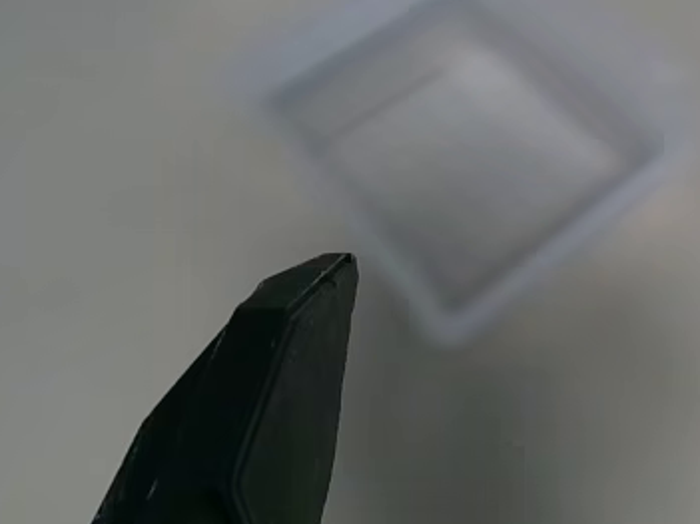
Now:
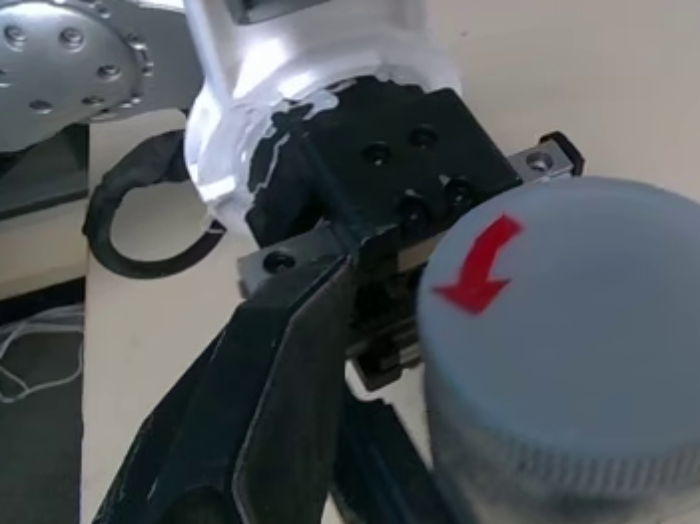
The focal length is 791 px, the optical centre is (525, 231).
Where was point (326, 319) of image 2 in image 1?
on the gripper
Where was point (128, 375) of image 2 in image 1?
out of view
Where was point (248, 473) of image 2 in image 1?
on the gripper
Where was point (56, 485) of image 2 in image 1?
out of view
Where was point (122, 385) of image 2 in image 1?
out of view
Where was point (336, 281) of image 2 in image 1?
on the gripper
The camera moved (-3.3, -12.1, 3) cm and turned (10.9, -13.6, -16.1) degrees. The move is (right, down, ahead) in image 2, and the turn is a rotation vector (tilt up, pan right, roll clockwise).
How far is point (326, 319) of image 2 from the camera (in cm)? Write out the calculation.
In image 1: it moves with the camera, so can't triangulate
Estimated depth ≈ 11.3 cm
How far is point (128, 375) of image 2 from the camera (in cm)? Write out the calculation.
In image 1: out of view, so can't triangulate
Estimated depth ≈ 33.1 cm
